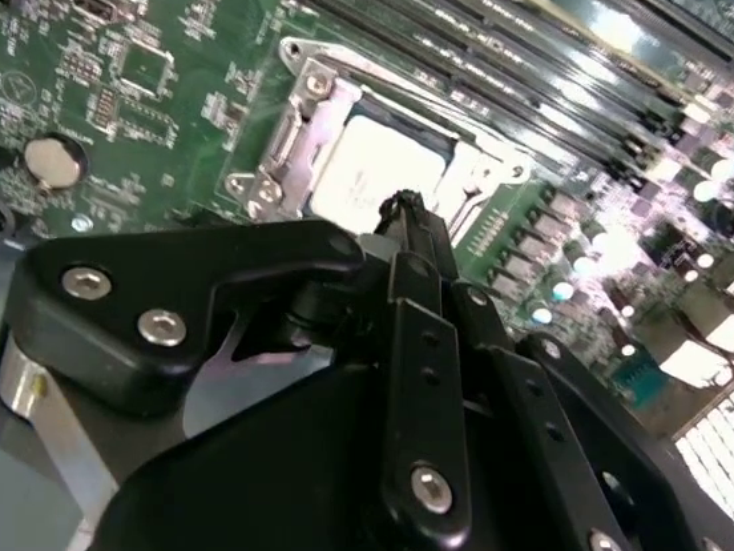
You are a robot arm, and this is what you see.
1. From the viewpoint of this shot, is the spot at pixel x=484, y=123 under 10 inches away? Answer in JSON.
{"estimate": true}
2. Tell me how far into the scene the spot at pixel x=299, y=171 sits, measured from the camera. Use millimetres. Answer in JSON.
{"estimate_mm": 199}
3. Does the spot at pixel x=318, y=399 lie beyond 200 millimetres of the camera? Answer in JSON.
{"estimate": false}
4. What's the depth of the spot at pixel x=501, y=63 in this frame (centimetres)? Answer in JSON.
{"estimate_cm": 18.1}
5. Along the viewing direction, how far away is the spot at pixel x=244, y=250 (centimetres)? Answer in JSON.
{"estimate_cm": 9.7}
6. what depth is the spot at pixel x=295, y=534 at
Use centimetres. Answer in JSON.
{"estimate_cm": 6.1}
